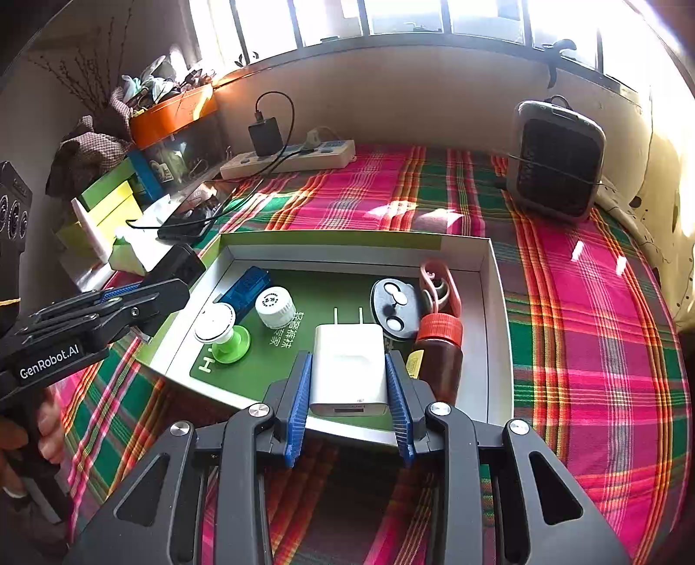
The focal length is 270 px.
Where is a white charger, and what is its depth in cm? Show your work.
Pixel: (348, 365)
Edge pixels: (312, 362), (384, 361)
Size in the image = √((384 - 312)² + (362 - 361)²) = 72 px
True size ≈ 3.1 cm
Depth = focal length · true size / size in the image = 270 · 3.1 / 72 = 11.6 cm
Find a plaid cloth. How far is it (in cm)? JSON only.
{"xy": [565, 336], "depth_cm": 15.0}
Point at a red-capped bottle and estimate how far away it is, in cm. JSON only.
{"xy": [435, 360], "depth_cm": 12.9}
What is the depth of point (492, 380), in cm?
13.7
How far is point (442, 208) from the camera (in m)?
0.276
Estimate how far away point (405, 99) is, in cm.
37.2
